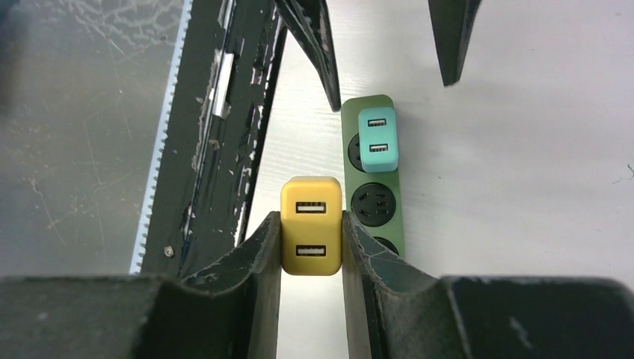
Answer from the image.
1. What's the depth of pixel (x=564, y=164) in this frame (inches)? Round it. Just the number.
10
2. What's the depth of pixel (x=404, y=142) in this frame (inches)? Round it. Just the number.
12
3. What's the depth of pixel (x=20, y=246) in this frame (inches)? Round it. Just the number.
16
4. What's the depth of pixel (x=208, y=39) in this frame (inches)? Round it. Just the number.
14
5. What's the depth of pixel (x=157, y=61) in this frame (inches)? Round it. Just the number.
15
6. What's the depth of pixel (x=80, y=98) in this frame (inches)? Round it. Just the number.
16
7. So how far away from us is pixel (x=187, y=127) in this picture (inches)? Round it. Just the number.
14
